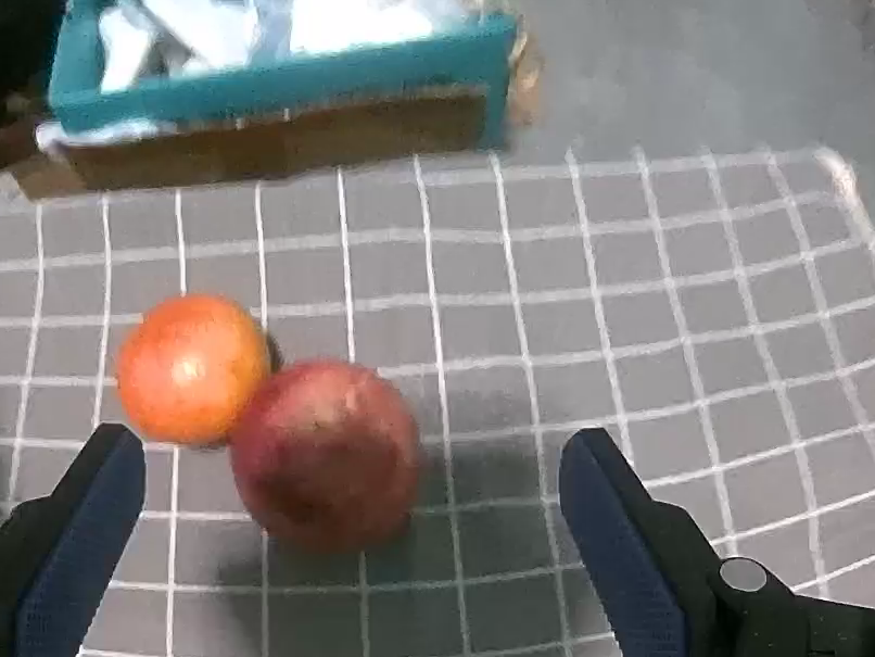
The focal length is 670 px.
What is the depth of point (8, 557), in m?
0.073
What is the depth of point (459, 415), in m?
0.289
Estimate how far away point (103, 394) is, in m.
0.303
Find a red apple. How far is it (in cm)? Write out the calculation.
Location: (325, 443)
Opposite edges: (324, 361), (324, 552)
Size in the image = 552 - 361 = 191 px
True size ≈ 7.0 cm
Depth = focal length * true size / size in the image = 670 * 7.0 / 191 = 24.6 cm
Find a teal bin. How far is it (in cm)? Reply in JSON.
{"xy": [469, 55], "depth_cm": 46.4}
